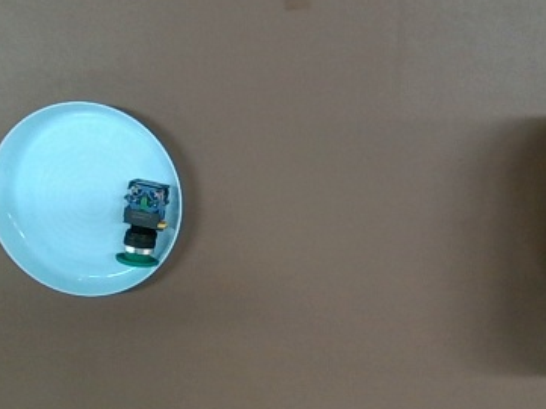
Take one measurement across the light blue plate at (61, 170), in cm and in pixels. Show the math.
Physical size ≈ 18.3 cm
Opposite edges: (18, 265), (151, 132)
Size in the image = √((151 − 18)² + (265 − 132)²) = 188 px
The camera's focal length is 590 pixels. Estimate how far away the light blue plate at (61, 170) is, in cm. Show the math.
Distance = focal length × physical size ÷ size in the image = 590 × 18.3 ÷ 188 = 57.4 cm
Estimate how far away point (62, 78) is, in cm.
54.5
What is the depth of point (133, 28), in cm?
53.5
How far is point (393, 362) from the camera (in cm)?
58.6
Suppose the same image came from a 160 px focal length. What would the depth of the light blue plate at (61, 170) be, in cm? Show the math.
Distance = focal length × physical size ÷ size in the image = 160 × 18.3 ÷ 188 = 15.6 cm
